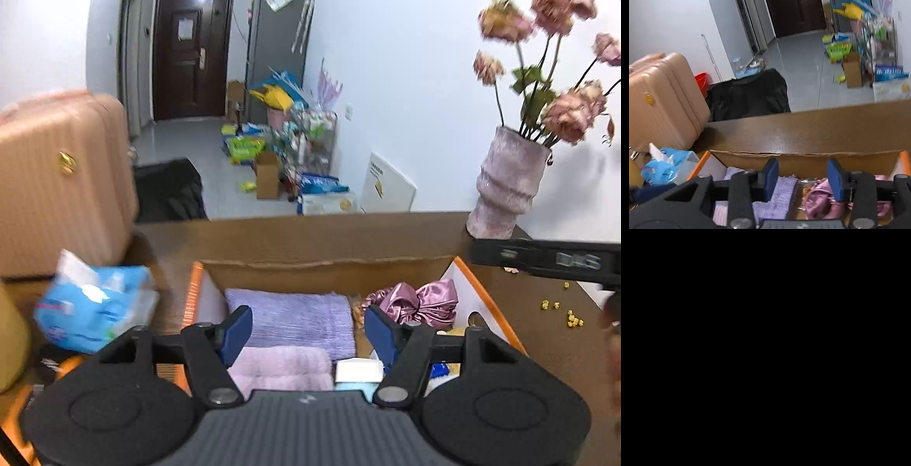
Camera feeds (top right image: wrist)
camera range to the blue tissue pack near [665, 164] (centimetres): 38.5
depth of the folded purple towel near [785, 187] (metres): 0.300
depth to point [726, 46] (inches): 104.4
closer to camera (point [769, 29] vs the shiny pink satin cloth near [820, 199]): shiny pink satin cloth near [820, 199]
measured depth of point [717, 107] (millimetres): 1204
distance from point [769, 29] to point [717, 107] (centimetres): 353.3
